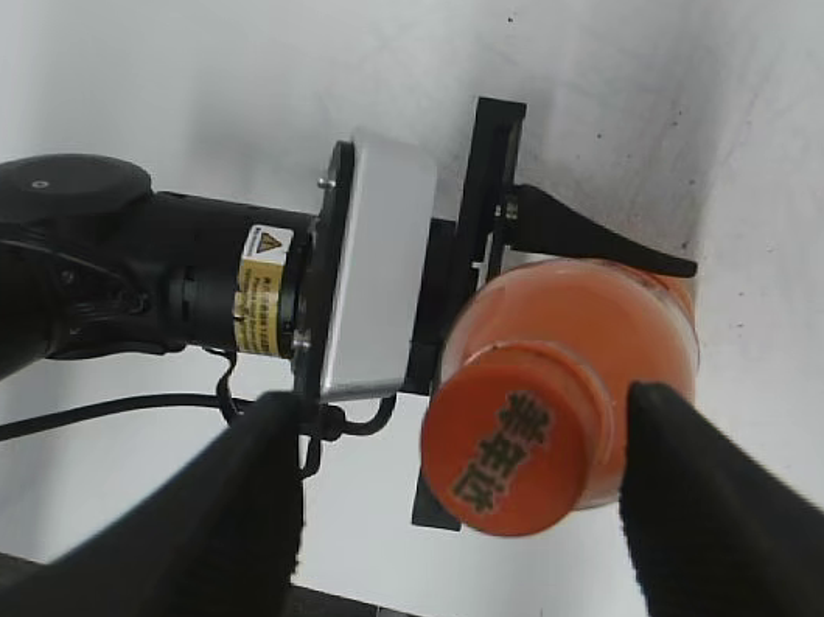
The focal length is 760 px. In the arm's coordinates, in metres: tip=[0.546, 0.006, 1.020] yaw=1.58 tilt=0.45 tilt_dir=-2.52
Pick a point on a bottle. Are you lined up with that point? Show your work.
Bottle: pixel (546, 353)
Going straight down, the gripper lands at: (479, 431)
Gap right in the image ~ 0.010 m
Gap up in the image ~ 0.013 m
Image right, in the arm's axes = (cos(yaw), sin(yaw)) = (cos(1.58), sin(1.58)) = (-0.009, 1.000)
Image up, in the arm's axes = (-sin(yaw), cos(yaw)) = (-1.000, -0.009)
Move = gap right * image right + gap up * image up = 0.010 * (-0.009, 1.000) + 0.013 * (-1.000, -0.009) = (-0.013, 0.010) m
Goal = tip + move = (0.546, 0.006) + (-0.013, 0.010) = (0.533, 0.016) m
Distance to move = sqrt((-0.013)**2 + 0.010**2) = 0.016 m
Lined up (within 0.02 m)? 0.016 < 0.02, so yes
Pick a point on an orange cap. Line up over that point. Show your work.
Orange cap: pixel (510, 428)
Going straight down, the gripper lands at: (479, 431)
Gap right in the image ~ 0.005 m
Gap up in the image ~ 0.001 m
Image right, in the arm's axes = (cos(yaw), sin(yaw)) = (cos(1.58), sin(1.58)) = (-0.009, 1.000)
Image up, in the arm's axes = (-sin(yaw), cos(yaw)) = (-1.000, -0.009)
Move = gap right * image right + gap up * image up = 0.005 * (-0.009, 1.000) + 0.001 * (-1.000, -0.009) = (-0.001, 0.005) m
Goal = tip + move = (0.546, 0.006) + (-0.001, 0.005) = (0.545, 0.011) m
Distance to move = sqrt((-0.001)**2 + 0.005**2) = 0.005 m
Lined up already (within 0.02 m)? 0.005 < 0.02, so yes
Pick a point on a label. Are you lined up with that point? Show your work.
Label: pixel (266, 249)
Going straight down, the gripper lands at: (479, 431)
Gap right in the image ~ -0.109 m
Gap up in the image ~ 0.030 m
Image right, in the arm's axes = (cos(yaw), sin(yaw)) = (cos(1.58), sin(1.58)) = (-0.009, 1.000)
Image up, in the arm's axes = (-sin(yaw), cos(yaw)) = (-1.000, -0.009)
Move = gap right * image right + gap up * image up = -0.109 * (-0.009, 1.000) + 0.030 * (-1.000, -0.009) = (-0.029, -0.109) m
Goal = tip + move = (0.546, 0.006) + (-0.029, -0.109) = (0.517, -0.103) m
Distance to move = sqrt((-0.029)**2 + (-0.109)**2) = 0.113 m
Lined up (within 0.02 m)? 0.113 >= 0.02, so no
